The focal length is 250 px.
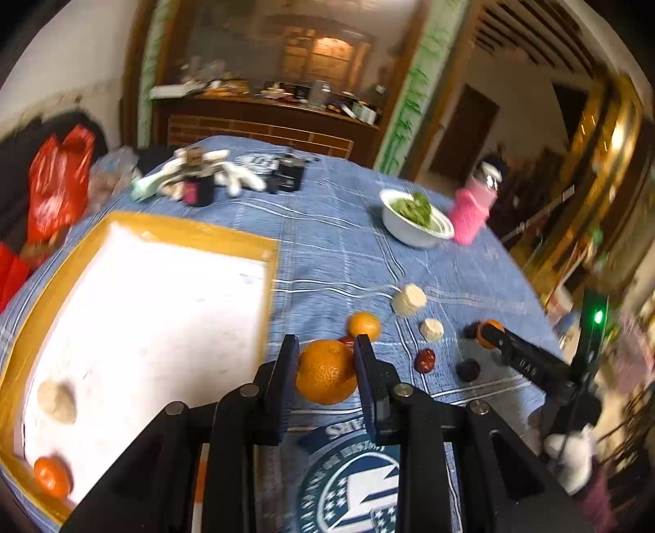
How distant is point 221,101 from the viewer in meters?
0.893

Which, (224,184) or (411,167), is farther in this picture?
(411,167)

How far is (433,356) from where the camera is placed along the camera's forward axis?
0.797ft

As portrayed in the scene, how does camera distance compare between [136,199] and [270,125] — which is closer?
[136,199]

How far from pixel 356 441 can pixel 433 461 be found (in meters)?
0.145

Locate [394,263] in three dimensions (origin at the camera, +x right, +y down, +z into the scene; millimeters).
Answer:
(103, -20, 371)

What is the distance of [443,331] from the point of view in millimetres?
293

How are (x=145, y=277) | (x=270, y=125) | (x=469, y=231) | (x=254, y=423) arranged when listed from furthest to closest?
1. (x=270, y=125)
2. (x=469, y=231)
3. (x=145, y=277)
4. (x=254, y=423)

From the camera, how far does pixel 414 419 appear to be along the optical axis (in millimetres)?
64

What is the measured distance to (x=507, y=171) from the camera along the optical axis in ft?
7.536

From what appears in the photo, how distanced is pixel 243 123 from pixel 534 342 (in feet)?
4.293

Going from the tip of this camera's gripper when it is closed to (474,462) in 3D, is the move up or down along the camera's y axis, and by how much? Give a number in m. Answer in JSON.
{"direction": "down", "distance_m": 0.016}

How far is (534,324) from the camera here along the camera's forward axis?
0.365 meters

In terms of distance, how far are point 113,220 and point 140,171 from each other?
2.680 ft

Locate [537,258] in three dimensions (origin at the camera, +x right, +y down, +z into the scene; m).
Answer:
(1.831, -0.152, 1.610)

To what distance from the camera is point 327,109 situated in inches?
40.76

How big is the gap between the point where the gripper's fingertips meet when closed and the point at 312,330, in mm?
113

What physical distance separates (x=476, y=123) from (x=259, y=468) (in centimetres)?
536.2

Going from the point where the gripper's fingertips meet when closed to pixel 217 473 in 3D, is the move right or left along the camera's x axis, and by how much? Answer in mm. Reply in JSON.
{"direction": "left", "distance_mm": 26}

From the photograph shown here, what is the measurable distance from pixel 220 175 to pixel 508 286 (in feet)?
1.951

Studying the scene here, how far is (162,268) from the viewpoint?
0.241 metres

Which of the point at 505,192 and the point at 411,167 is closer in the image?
the point at 411,167

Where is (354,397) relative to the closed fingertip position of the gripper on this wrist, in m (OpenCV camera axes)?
(0.025, 0.072, 0.072)

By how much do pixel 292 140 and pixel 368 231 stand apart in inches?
35.01

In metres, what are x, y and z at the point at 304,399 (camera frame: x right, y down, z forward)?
(-0.018, 0.101, 0.188)

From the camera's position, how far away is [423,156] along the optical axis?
3.854 feet

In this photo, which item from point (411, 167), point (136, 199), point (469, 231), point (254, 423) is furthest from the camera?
point (411, 167)
